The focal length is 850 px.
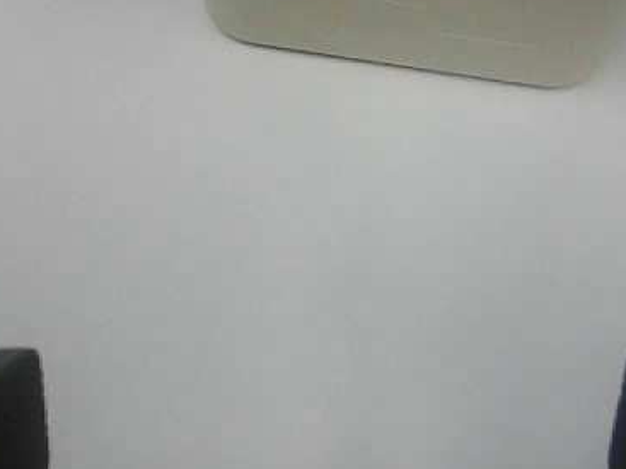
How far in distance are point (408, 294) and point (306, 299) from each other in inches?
1.86

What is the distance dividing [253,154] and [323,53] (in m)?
0.073

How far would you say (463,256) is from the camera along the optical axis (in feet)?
1.323

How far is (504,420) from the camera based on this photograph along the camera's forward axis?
0.366 m

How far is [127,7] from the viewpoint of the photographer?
0.467 metres

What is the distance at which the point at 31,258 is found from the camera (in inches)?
15.34

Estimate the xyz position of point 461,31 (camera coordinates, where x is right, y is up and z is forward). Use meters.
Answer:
(0.074, 0.101, 0.420)

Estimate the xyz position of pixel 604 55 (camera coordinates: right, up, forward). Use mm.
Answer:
(150, 92, 433)

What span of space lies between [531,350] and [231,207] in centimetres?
15.3

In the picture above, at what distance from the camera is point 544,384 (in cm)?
37.4

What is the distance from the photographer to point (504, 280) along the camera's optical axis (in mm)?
398

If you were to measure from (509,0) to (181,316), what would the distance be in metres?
0.210

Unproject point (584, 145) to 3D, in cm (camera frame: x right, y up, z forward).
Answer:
(14.1, 4.6, 44.1)

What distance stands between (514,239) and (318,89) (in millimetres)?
129

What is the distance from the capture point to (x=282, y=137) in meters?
0.431

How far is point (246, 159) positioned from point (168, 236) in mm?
57

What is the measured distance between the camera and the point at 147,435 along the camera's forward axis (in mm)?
354

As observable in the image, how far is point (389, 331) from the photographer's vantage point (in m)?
0.382
